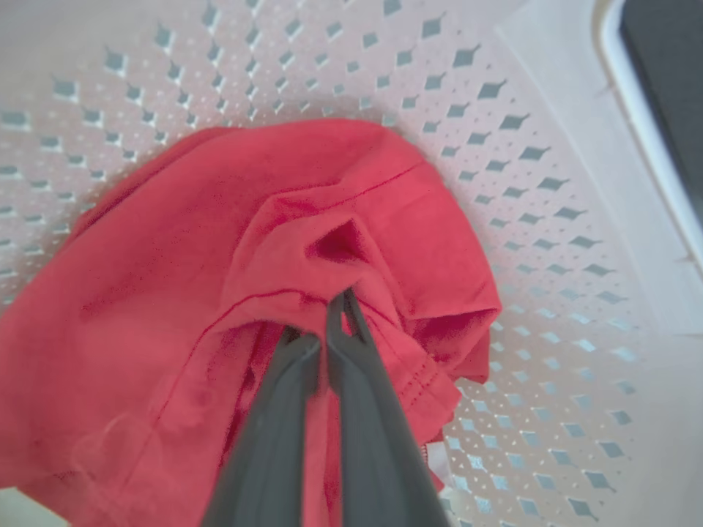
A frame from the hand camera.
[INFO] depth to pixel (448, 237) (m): 0.150
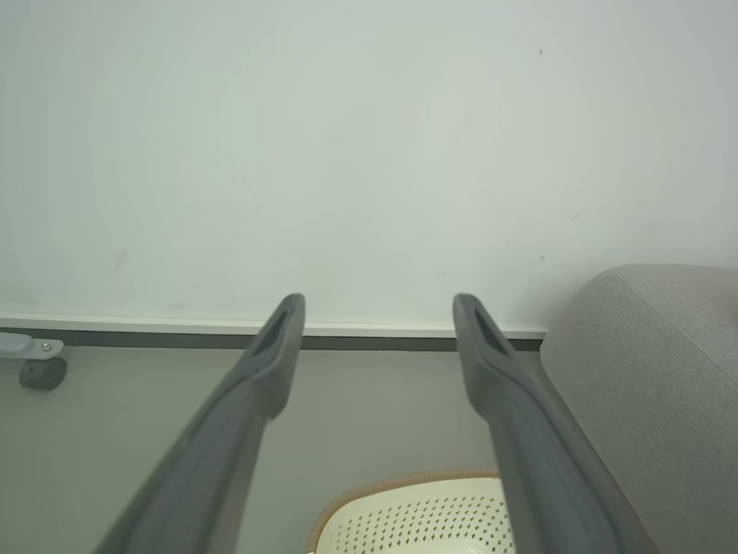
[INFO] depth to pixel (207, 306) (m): 0.679
